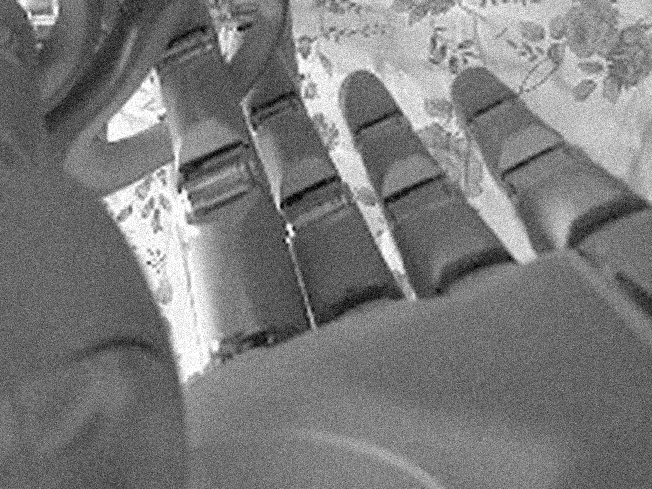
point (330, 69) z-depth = 29 inches.
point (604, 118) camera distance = 27 inches.
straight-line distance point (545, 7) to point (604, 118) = 5 inches.
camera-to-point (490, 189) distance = 27 inches.
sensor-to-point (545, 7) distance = 28 inches.
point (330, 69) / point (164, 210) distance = 9 inches.
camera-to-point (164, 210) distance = 30 inches.
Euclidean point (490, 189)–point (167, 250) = 14 inches.
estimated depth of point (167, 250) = 30 inches.
